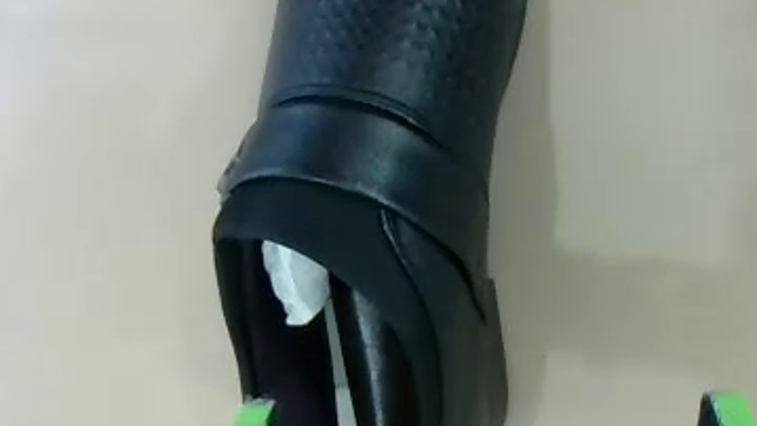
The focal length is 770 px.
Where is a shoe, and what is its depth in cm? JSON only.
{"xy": [361, 165], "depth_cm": 19.3}
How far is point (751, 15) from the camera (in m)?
0.233
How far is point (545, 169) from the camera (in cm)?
26.4
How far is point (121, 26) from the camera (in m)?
0.318
